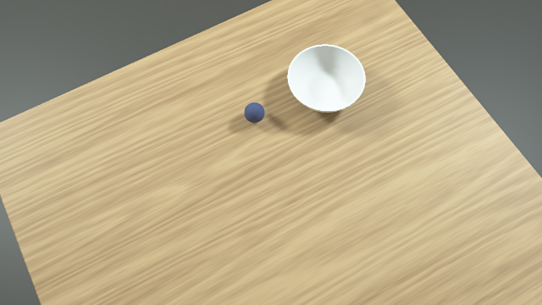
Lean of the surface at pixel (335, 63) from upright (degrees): 44
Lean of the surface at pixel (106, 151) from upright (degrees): 90
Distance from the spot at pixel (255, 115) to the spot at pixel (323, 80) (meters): 0.168
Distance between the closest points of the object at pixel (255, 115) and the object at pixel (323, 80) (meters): 0.063
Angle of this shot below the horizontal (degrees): 66
